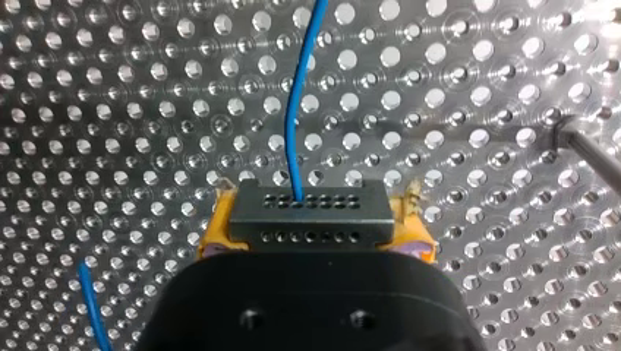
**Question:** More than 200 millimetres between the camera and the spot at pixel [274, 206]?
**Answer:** No.

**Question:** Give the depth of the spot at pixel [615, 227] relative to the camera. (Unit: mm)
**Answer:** 207 millimetres from the camera.

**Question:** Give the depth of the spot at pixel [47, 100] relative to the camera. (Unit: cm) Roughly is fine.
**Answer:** Its depth is about 25 centimetres.

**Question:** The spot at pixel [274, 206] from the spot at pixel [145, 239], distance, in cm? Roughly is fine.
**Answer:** Looks like 19 centimetres.

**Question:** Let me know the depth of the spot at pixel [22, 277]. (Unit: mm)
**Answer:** Somewhere near 317 millimetres.

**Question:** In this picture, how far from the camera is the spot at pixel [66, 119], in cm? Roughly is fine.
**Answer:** I'd say 26 centimetres.

